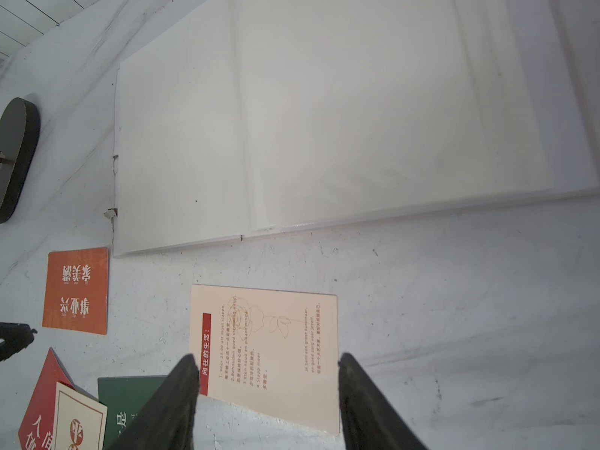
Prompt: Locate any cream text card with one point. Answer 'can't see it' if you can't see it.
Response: x=267, y=350

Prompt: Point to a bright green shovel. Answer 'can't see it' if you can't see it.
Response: can't see it

